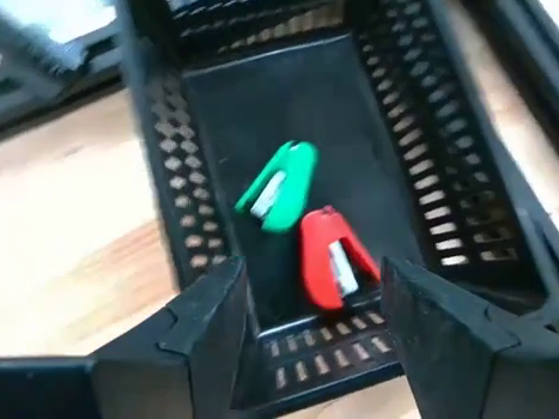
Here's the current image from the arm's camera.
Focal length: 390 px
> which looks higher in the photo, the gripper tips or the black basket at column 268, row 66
the black basket at column 268, row 66
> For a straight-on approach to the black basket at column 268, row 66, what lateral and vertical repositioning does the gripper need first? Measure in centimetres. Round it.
left by 2 cm, up by 5 cm
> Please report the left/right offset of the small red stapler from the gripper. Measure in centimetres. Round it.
right by 1 cm
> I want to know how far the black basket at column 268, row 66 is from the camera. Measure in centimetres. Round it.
~19 cm
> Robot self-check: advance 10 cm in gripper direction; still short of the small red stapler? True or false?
false
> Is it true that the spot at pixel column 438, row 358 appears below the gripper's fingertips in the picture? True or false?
true
